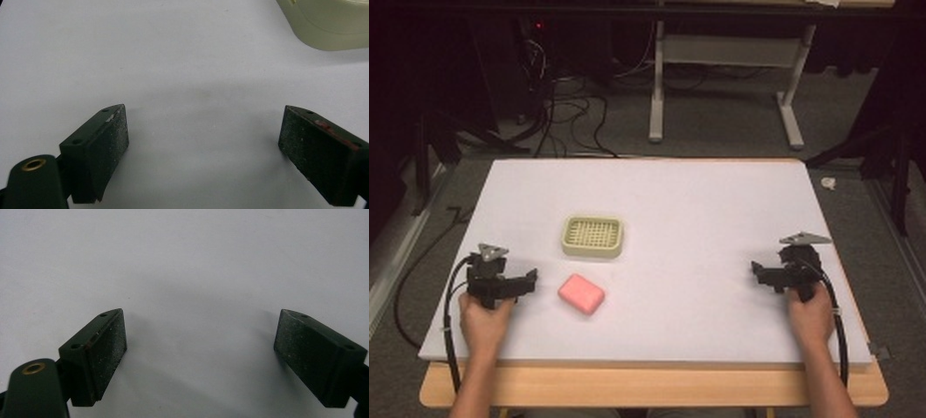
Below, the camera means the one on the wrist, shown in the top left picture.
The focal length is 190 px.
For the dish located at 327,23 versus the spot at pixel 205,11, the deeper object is the spot at pixel 205,11.
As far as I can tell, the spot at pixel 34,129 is 3.8 inches from the camera.
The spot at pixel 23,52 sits 5.3 inches from the camera.
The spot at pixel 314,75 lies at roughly 4.8 inches from the camera.
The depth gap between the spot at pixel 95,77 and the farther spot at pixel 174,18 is 1.0 inches.
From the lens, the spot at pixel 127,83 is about 4.7 inches away.
